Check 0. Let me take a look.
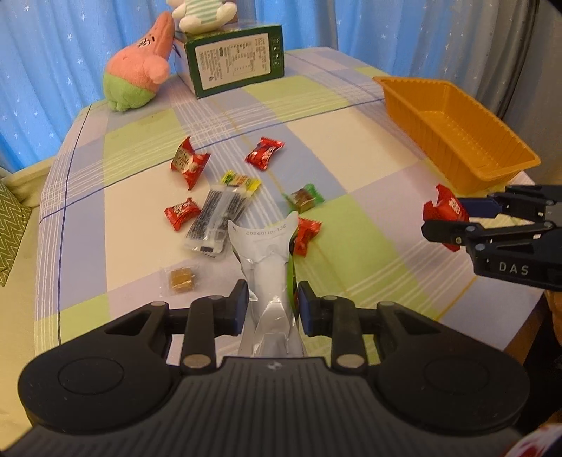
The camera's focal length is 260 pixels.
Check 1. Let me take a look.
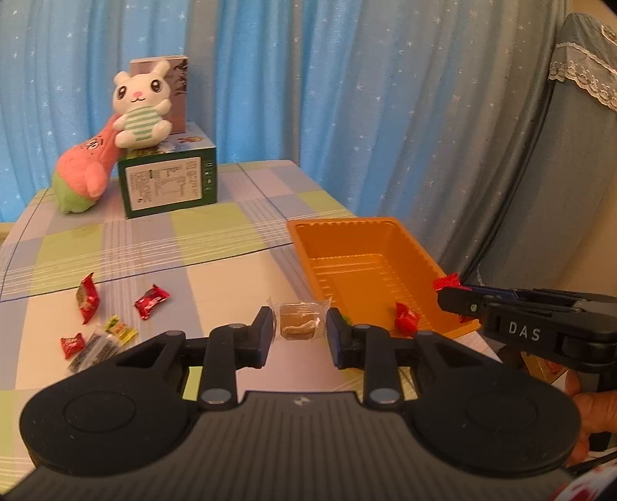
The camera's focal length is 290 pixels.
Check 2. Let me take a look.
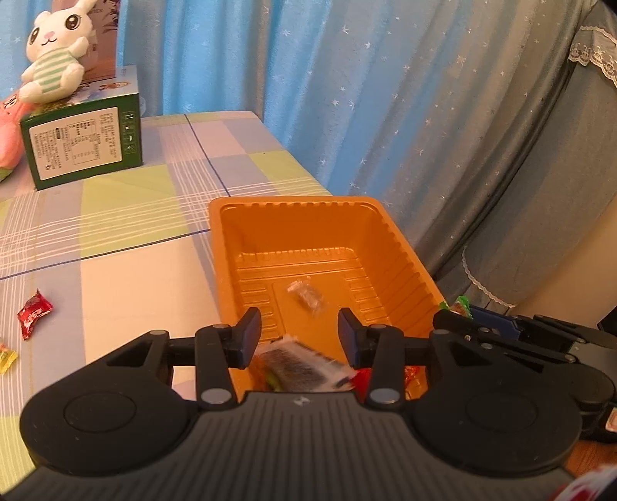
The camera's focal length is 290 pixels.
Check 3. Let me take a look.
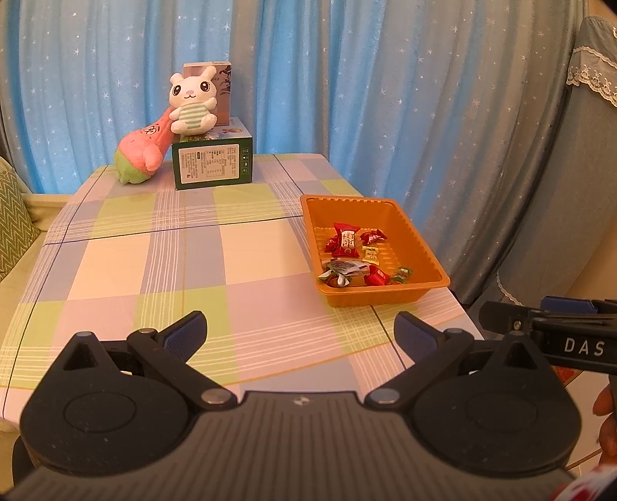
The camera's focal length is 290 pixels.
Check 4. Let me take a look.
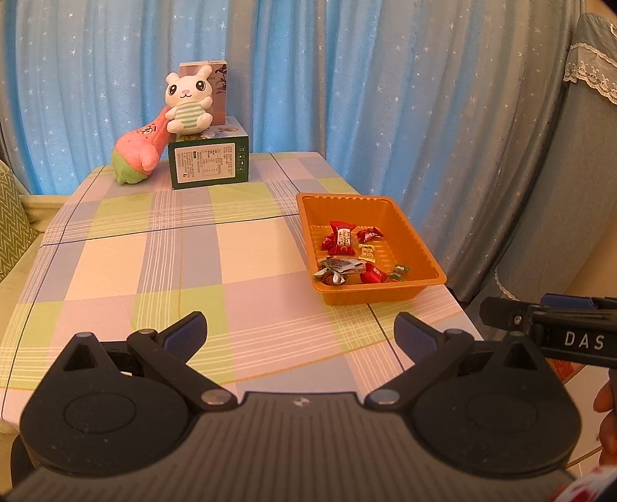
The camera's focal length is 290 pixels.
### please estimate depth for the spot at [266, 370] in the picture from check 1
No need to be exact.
32 cm

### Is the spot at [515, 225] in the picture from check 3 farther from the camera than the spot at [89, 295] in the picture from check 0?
yes

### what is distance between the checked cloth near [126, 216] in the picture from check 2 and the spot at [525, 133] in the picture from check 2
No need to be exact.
125 cm

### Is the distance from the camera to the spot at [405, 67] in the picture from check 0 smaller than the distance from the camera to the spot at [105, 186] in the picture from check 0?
no

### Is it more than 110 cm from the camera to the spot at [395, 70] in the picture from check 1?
no

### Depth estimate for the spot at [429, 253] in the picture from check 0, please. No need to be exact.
25 cm

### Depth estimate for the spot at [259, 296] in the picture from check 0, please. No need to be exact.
14 cm

